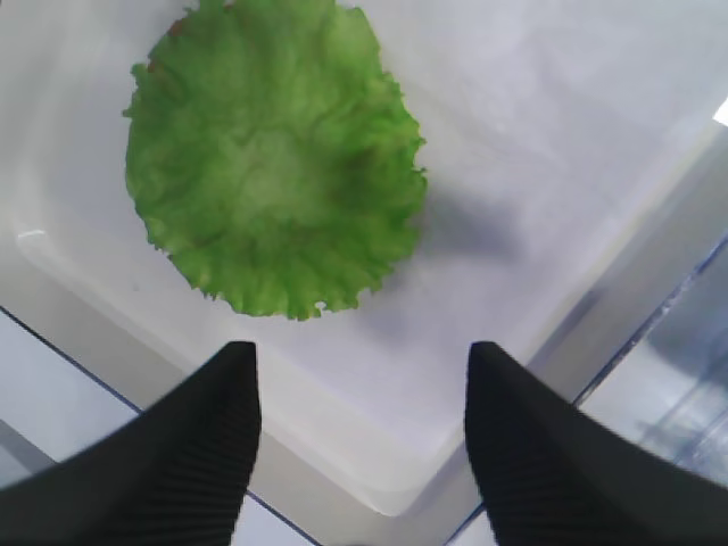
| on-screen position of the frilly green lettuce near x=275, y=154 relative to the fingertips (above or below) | above |
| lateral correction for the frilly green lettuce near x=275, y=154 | left |
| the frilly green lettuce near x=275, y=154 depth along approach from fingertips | 9 centimetres |
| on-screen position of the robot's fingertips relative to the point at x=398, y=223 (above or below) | below |
